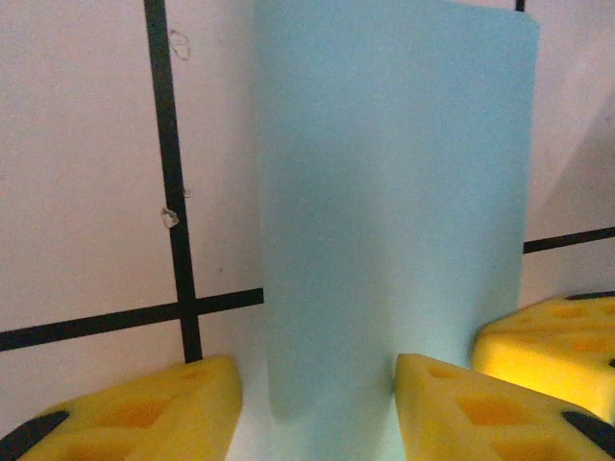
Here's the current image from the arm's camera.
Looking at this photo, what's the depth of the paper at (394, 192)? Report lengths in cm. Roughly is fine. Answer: 10 centimeters or so.
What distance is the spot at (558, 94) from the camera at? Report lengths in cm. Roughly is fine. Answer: About 12 centimeters from the camera.
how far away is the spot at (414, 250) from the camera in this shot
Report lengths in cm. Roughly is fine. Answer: 11 centimeters, roughly.
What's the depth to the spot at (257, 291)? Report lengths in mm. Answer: It's about 91 millimeters away.
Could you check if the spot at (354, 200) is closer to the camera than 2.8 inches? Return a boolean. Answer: false
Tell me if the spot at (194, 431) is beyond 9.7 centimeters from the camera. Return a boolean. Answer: false
